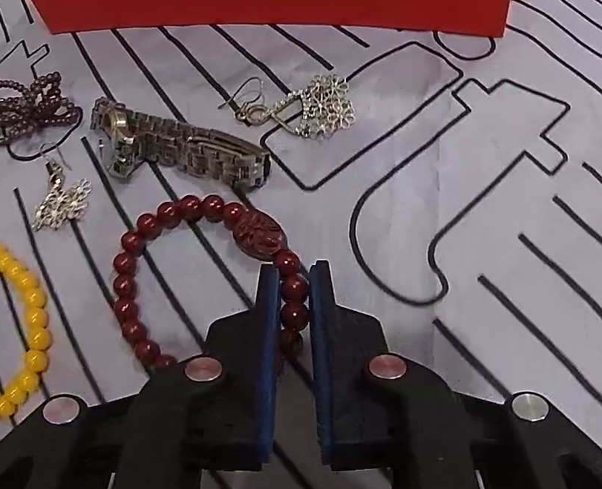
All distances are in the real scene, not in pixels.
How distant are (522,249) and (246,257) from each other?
0.084m

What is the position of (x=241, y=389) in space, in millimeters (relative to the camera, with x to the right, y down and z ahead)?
(-11, 27, 81)

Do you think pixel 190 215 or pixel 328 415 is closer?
pixel 328 415

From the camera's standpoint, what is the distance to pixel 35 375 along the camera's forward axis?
0.428 ft

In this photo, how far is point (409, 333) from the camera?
0.407 feet

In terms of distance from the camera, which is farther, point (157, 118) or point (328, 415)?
point (157, 118)

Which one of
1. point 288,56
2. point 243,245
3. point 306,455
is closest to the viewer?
point 306,455

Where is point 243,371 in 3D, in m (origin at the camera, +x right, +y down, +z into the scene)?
(-0.011, 0.024, 0.085)

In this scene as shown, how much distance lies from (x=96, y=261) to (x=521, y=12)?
0.197m

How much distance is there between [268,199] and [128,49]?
104 millimetres

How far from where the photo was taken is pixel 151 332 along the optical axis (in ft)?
0.440

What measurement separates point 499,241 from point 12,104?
201mm

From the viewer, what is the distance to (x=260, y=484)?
4.44 inches

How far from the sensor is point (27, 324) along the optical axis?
0.139 meters

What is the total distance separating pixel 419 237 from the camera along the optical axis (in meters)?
0.135

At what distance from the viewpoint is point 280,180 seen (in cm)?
14.8

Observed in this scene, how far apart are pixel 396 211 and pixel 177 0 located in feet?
0.424

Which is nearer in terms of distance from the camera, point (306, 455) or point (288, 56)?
point (306, 455)

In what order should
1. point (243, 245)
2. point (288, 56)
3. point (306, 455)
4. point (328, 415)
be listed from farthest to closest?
1. point (288, 56)
2. point (243, 245)
3. point (306, 455)
4. point (328, 415)

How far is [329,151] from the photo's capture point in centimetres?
15.0

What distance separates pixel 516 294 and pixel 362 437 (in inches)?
2.93

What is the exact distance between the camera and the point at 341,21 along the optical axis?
170 millimetres

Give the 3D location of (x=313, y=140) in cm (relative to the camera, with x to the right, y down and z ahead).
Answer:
(0.4, -3.5, 15.2)
